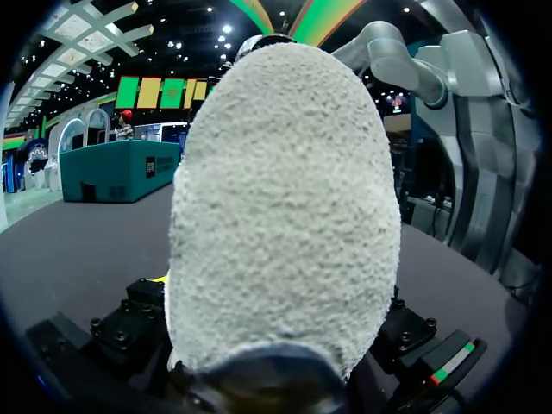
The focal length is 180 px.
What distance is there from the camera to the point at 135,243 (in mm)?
177

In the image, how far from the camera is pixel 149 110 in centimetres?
380.7

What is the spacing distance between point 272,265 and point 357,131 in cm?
4.6

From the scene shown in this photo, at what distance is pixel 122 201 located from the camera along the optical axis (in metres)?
0.310

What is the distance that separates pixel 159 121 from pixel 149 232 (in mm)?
5374

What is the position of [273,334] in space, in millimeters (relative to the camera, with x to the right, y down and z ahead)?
(1, 32, 38)

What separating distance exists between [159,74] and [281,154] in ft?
19.562

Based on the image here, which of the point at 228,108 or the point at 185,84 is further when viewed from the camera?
the point at 185,84

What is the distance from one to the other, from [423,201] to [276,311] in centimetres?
126.8

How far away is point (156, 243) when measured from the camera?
18.7cm

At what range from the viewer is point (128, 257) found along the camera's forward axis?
0.147 meters

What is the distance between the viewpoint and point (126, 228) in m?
0.209

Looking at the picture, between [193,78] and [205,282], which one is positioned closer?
[205,282]

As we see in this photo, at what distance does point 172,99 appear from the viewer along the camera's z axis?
3.947 metres

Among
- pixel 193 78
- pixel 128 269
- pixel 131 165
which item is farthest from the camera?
pixel 193 78

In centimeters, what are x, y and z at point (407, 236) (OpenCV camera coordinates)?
(25.3, 5.6, 26.4)

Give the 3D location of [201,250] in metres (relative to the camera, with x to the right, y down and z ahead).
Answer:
(-0.018, 0.011, 0.044)

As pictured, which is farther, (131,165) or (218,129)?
(131,165)

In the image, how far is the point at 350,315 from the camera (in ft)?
0.133

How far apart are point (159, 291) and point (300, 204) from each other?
0.222 feet

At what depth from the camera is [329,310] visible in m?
0.040

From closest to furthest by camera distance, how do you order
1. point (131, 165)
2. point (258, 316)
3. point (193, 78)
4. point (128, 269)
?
point (258, 316) → point (128, 269) → point (131, 165) → point (193, 78)

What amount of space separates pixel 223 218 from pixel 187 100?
5560 mm
